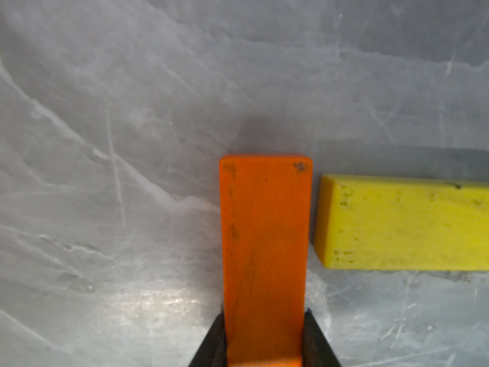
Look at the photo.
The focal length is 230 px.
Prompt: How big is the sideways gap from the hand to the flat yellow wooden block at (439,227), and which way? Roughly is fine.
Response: 0.06 metres right.

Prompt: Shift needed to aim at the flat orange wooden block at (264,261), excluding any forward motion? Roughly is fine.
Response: 0.00 metres left, 0.04 metres up.

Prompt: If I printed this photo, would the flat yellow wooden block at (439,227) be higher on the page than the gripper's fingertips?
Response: Yes.

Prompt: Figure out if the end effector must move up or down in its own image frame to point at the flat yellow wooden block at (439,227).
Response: Up.

